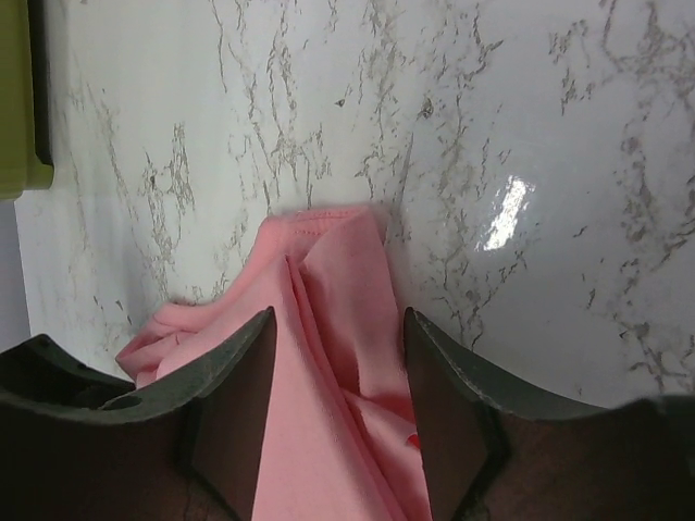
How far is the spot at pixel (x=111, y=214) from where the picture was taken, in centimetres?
About 33.2 cm

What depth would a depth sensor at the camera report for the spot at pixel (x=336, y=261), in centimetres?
About 14.6 cm

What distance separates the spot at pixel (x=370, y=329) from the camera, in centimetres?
About 14.6 cm

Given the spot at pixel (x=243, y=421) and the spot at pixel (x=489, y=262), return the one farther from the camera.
The spot at pixel (x=489, y=262)

